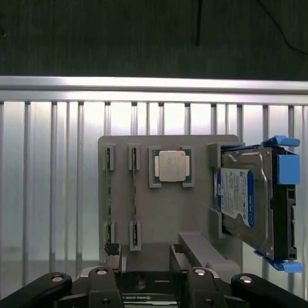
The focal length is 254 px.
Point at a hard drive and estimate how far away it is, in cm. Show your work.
Pixel: (246, 196)
Edges: (255, 148), (255, 250)
Apparent size = 250 - 148 = 102 px
Actual size ~ 10.1 cm
Depth = focal length * actual size / apparent size = 254 * 10.1 / 102 = 25.2 cm
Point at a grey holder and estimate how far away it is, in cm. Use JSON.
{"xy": [169, 212], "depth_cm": 36.7}
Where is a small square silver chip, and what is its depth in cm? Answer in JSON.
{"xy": [171, 167], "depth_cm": 35.6}
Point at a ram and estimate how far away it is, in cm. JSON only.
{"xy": [134, 193], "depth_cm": 36.3}
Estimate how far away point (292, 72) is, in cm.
125.9
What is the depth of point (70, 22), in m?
1.225
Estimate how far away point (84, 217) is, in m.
0.371
